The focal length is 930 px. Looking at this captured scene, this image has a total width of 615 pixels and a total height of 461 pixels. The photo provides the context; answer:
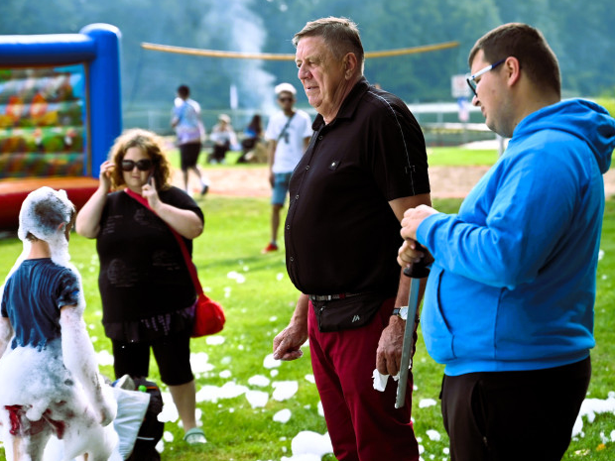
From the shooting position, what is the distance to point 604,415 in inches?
208

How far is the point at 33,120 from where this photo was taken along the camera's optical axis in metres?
14.7

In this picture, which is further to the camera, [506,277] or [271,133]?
[271,133]

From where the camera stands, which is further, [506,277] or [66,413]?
[66,413]

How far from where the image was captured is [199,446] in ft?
17.5

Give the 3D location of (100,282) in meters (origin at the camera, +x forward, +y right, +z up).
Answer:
(5.07, -1.09, -0.27)

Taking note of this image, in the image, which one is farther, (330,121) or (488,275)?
(330,121)

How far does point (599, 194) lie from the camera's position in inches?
98.2

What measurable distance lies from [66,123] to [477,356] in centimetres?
1330

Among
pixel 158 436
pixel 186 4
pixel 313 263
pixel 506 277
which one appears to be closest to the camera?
pixel 506 277

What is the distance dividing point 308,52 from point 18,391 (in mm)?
1650

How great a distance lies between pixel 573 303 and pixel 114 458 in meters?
2.96

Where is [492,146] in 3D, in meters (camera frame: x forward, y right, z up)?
(38.31, 7.69, 3.50)

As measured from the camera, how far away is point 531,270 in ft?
7.83

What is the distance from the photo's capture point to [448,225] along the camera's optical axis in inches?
99.3

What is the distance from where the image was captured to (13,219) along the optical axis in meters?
14.0

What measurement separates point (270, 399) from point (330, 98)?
3.29 metres

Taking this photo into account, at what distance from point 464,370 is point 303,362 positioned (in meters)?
4.33

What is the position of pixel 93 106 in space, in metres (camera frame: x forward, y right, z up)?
(15.13, -3.38, 1.98)

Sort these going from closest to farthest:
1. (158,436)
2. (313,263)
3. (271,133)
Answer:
1. (313,263)
2. (158,436)
3. (271,133)

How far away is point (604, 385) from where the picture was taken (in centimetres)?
581

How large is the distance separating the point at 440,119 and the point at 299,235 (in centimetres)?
4705

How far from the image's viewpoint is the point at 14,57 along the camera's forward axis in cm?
1446
